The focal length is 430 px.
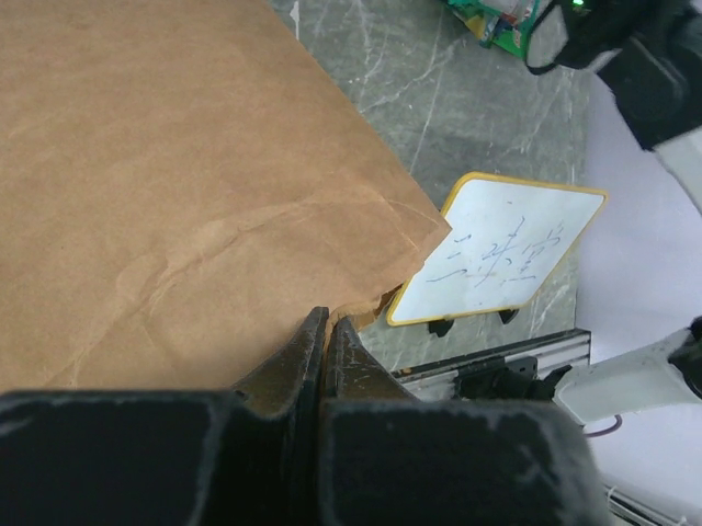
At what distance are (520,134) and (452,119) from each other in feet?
0.514

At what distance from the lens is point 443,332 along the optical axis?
0.582 m

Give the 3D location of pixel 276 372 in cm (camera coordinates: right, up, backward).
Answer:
(-1.5, -2.2, -8.9)

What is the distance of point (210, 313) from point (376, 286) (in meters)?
0.062

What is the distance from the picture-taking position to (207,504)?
1.48 inches

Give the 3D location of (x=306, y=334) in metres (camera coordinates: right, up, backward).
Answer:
(-0.011, -0.018, -0.113)

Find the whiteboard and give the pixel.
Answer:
(510, 258)

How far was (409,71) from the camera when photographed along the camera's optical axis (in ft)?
1.787

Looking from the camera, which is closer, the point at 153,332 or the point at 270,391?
the point at 270,391

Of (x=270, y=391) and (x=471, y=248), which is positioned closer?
(x=270, y=391)

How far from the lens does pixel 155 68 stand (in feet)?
0.717

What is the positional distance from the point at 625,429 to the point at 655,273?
30.4 centimetres

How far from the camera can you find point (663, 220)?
73.9 centimetres

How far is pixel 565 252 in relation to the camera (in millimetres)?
633

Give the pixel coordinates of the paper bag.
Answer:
(165, 186)

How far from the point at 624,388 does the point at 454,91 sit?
0.427m

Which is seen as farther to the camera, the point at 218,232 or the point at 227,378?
the point at 218,232

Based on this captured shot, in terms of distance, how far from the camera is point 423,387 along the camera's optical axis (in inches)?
23.97

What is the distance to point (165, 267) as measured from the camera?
0.543 ft
